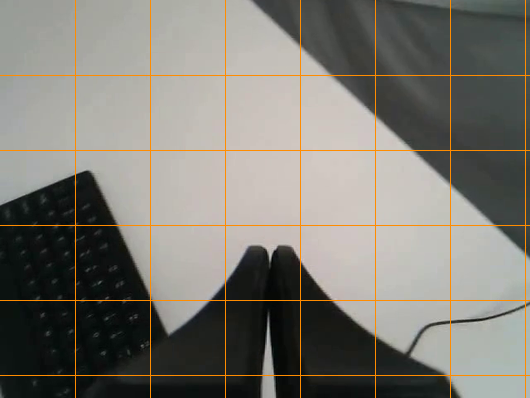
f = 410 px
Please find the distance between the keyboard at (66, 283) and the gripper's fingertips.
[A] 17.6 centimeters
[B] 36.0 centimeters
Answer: [B] 36.0 centimeters
